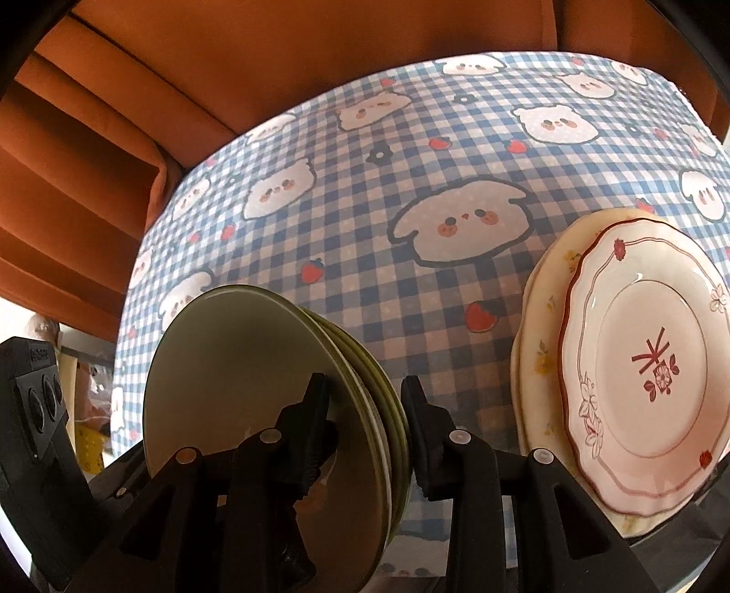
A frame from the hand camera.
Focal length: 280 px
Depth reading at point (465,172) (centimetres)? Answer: 21.9 cm
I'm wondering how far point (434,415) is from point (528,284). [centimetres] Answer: 10.1 cm
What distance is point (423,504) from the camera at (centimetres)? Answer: 15.2 cm
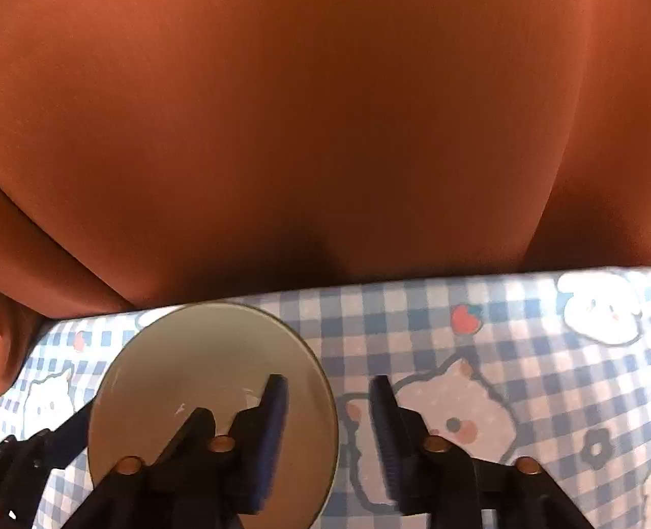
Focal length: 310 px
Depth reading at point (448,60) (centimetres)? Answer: 10.4 cm
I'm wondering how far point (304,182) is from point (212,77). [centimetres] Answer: 7.3 cm
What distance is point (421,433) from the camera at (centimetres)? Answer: 7.9 cm
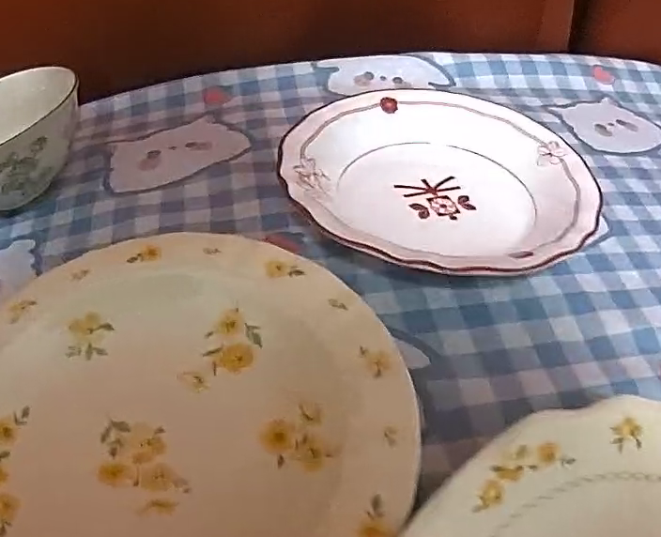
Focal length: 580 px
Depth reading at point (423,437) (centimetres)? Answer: 22.9 cm
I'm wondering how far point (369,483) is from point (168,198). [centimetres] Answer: 23.8 cm
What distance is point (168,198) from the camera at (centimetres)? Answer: 35.4 cm
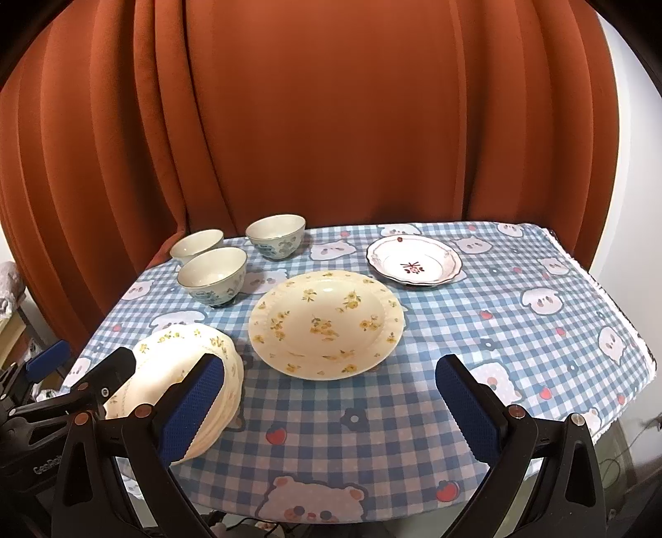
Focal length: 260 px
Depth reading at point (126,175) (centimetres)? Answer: 48.3 cm
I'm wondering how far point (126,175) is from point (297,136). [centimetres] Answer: 48.4 cm
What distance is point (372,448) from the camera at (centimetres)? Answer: 21.7 cm
